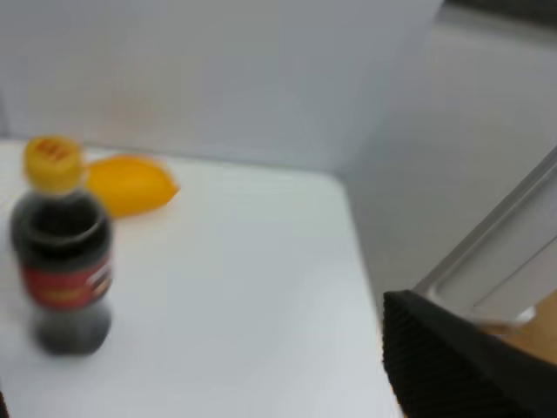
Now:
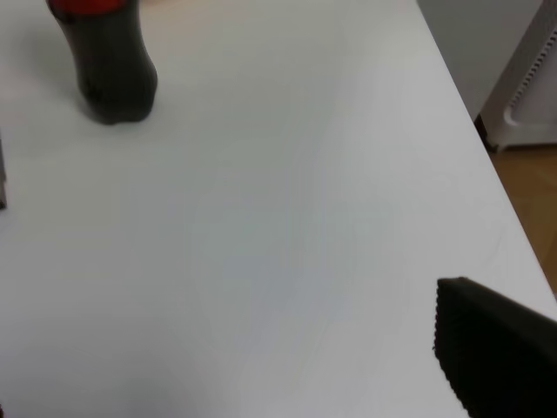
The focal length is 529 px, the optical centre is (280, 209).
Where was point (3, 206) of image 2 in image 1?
out of view
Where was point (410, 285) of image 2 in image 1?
out of view
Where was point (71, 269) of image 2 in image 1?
out of view
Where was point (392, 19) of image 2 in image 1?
[344, 256]
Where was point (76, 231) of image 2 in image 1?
out of view
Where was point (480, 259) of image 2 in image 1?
out of view
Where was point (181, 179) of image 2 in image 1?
out of view
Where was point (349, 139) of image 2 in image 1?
[278, 397]
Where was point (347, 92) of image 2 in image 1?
[287, 338]
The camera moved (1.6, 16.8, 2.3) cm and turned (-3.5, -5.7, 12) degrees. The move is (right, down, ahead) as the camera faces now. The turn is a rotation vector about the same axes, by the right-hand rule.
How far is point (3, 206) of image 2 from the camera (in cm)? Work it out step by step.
Match in image 1: out of view, so can't triangulate
Depth ≈ 35.0 cm
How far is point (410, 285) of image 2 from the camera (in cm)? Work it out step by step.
Match in image 1: out of view, so can't triangulate
Depth ≈ 33.3 cm
